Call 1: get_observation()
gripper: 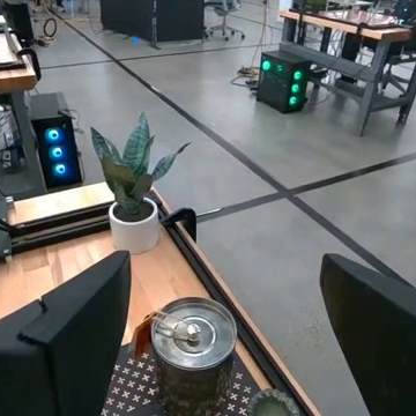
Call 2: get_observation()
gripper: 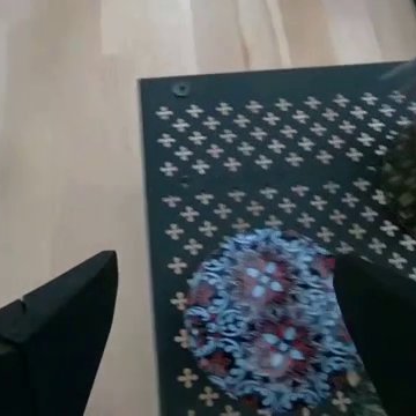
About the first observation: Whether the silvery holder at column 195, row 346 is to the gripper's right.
No
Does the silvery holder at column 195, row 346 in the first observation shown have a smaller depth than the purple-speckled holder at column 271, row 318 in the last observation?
No
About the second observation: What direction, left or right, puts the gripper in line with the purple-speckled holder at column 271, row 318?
Right
